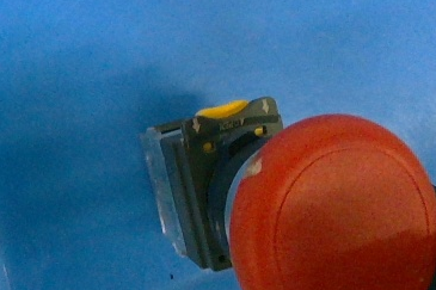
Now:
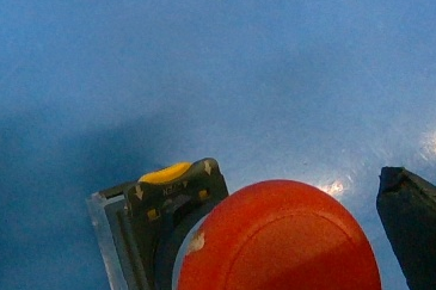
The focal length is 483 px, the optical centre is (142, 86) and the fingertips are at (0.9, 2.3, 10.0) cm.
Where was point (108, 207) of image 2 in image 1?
[163, 140]
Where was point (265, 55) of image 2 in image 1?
[326, 3]
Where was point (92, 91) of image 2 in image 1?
[152, 31]
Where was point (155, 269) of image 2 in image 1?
[208, 198]
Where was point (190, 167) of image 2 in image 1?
[248, 105]
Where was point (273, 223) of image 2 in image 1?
[332, 154]
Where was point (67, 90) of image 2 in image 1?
[128, 28]
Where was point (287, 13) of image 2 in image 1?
out of view
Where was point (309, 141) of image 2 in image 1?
[366, 93]
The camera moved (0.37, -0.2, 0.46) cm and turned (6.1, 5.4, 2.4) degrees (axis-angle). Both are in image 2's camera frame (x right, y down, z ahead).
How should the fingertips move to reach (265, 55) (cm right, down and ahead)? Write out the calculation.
Match in image 1: (326, 3)
Lens distortion: small
Without the rotation = (326, 3) rotated by (-6.1, -5.4, -2.4) degrees = (271, 51)
Shift in x = 271 − 265 = 6 px, too small to triangulate
Depth by eye ≈ 16.9 cm
Right of the camera = (x − centre x) × depth / focal length = (265 − 142) × 16.9 / 483 = 4.3 cm
Down from the camera = (y − centre y) × depth / focal length = (55 − 86) × 16.9 / 483 = -1.1 cm
From the fingertips = (right, down, depth) − fingertips = (4.3, -1.1, 16.9) − (0.9, 2.3, 10.0) = (3.4, -3.4, 6.9) cm
Between the fingers? no
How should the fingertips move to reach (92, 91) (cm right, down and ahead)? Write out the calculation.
Match in image 1: (152, 31)
Lens distortion: small
Without the rotation = (152, 31) rotated by (-6.1, -5.4, -2.4) degrees = (105, 83)
Shift in x = 105 − 92 = 13 px
Pixels from centre = 105 − 142 = -37 px
Depth = (focal length × move right − pixels from centre × move ahead) / shift = (483 × 0.37 − (-37) × 0.46) / 13 = (178.71 − (-17.02)) / 13 = 195.73 / 13 = 15.1 cm
Right of the camera = (x − centre x) × depth / focal length = (92 − 142) × 15.1 / 483 = -1.6 cm
Down from the camera = (y − centre y) × depth / focal length = (91 − 86) × 15.1 / 483 = 0.2 cm
From the fingertips = (right, down, depth) − fingertips = (-1.6, 0.2, 15.1) − (0.9, 2.3, 10.0) = (-2.5, -2.1, 5.1) cm
Between the fingers? no
